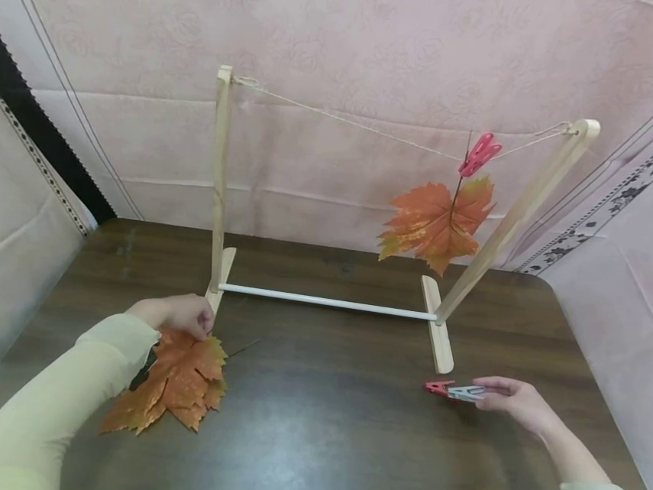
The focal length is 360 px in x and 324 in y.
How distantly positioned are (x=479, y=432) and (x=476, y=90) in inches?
21.78

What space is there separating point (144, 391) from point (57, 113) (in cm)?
48.1

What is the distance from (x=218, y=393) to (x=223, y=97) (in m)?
0.472

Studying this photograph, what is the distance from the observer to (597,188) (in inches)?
24.16

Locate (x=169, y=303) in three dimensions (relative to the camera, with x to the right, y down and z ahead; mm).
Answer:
(-211, 86, 472)

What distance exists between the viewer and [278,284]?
72.0 cm

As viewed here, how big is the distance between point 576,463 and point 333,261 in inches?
19.81

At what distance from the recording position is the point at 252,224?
0.771 metres

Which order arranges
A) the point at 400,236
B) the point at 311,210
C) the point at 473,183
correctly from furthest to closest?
the point at 311,210
the point at 400,236
the point at 473,183

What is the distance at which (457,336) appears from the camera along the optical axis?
2.344 feet

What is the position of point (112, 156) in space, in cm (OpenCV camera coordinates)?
(-36.9, -16.9, 59.3)

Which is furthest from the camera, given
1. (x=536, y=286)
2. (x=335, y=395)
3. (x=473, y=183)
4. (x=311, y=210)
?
(x=536, y=286)

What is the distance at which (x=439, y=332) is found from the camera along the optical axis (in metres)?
0.693

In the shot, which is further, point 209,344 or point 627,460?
point 627,460

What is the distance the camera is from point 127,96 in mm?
498

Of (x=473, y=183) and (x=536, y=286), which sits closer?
(x=473, y=183)

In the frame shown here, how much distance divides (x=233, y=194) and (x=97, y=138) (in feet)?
0.811

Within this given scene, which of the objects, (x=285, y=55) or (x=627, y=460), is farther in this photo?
(x=627, y=460)

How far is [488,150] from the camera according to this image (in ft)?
1.308

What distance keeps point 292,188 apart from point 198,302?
0.283 metres

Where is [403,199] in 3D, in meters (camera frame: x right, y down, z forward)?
(0.093, -0.062, 0.454)

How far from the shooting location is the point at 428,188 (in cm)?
45.1

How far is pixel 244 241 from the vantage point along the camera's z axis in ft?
2.532
